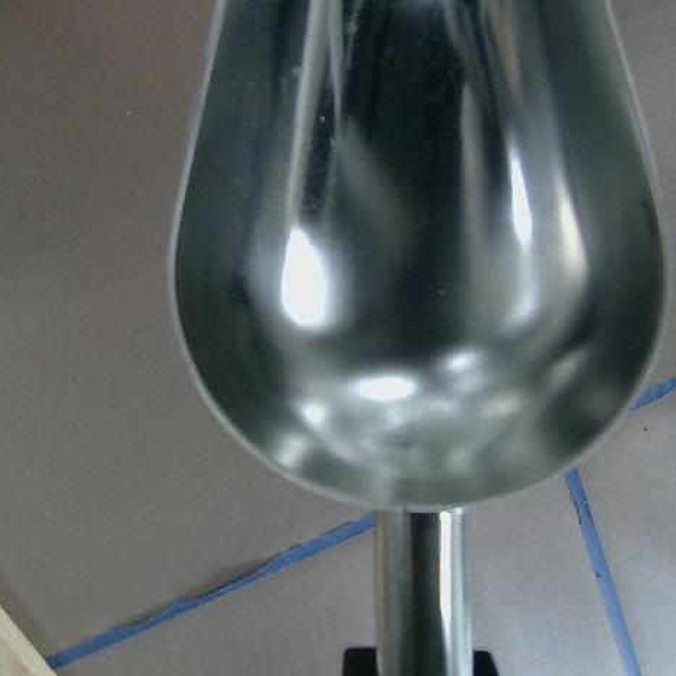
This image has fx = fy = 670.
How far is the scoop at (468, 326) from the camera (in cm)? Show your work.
Physical size ≈ 11.0 cm
Edge pixels: (179, 326), (659, 326)
Size in the image = 659 - 179 = 480 px
Depth = focal length · physical size / size in the image = 670 · 11.0 / 480 = 15.4 cm
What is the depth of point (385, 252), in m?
0.159
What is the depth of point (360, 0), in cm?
16.4
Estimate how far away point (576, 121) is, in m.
0.167
